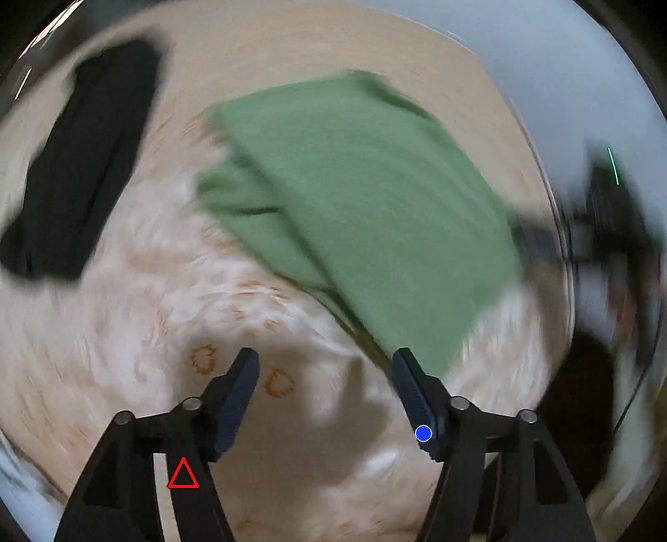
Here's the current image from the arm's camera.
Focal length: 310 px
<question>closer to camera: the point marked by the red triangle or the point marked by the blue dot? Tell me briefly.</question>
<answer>The nearer one is the point marked by the red triangle.</answer>
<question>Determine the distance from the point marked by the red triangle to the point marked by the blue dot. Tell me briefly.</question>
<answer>The distance is about 6 cm.</answer>
